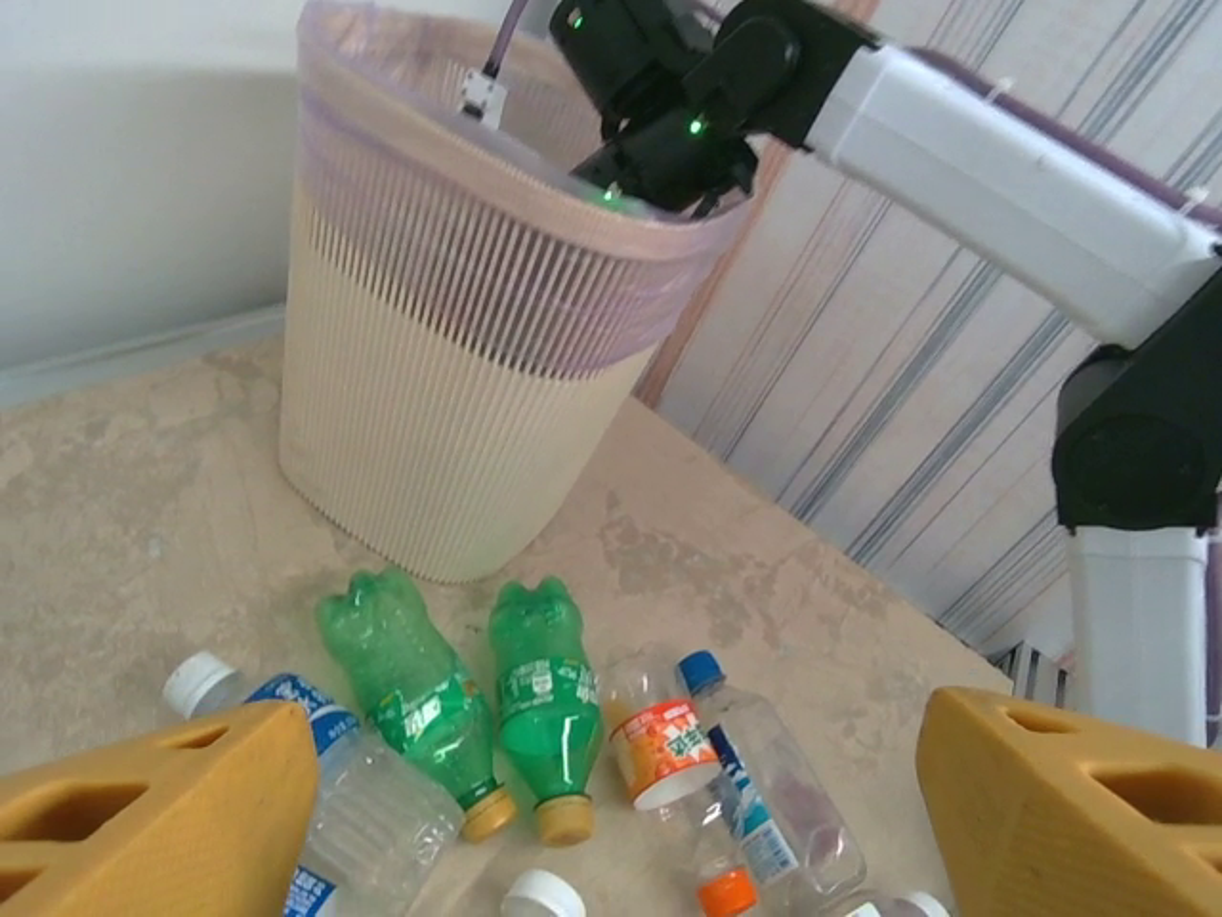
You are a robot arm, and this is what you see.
The vector from the bottle at [545, 677] to the blue cap at [701, 673] has a length of 12.7 centimeters.
The span of the bottle at [545, 677] from edge to edge is 5.7 centimeters.
Measured end to end, the bottle at [545, 677] is approximately 15.2 centimeters.
Between the bottle at [545, 677] and the blue cap at [701, 673], the one that comes first in depth is the bottle.
